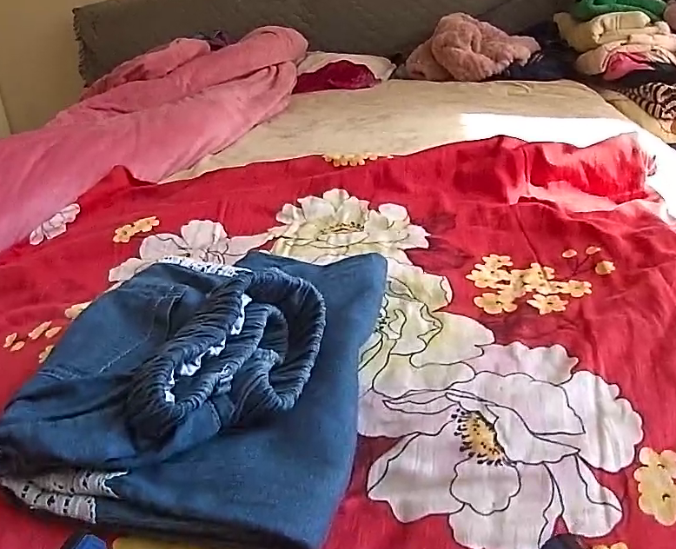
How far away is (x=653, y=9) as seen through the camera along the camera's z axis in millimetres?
1404

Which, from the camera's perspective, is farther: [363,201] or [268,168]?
[268,168]

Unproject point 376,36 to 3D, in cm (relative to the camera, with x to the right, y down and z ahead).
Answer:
(15.3, -95.3, 196.2)

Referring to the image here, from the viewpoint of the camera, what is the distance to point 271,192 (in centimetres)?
56.0

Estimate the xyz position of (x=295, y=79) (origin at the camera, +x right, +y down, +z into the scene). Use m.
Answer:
(-0.128, -0.630, 1.628)

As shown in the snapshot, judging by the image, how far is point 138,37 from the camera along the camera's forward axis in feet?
7.00

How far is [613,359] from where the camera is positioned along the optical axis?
10.74 inches

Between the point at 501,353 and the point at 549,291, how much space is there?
0.329 ft

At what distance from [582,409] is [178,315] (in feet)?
0.73

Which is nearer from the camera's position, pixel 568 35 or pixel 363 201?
pixel 363 201

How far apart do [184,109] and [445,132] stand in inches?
20.00

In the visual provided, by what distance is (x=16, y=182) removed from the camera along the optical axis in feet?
2.19

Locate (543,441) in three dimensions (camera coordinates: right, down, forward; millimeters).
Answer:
(99, 76, 232)

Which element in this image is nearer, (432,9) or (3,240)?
(3,240)

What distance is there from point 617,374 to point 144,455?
0.25 m

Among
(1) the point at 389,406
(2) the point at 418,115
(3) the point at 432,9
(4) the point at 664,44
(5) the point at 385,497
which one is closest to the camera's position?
(5) the point at 385,497

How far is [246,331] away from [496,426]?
0.438ft

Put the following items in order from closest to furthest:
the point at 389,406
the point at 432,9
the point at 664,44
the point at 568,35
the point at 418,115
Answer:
the point at 389,406 → the point at 418,115 → the point at 664,44 → the point at 568,35 → the point at 432,9

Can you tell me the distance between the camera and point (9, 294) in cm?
47.7

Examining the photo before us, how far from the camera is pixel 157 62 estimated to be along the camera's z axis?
1343 mm

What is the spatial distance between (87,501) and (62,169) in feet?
2.14

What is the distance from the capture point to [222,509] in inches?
7.75

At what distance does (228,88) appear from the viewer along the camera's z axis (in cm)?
132.9
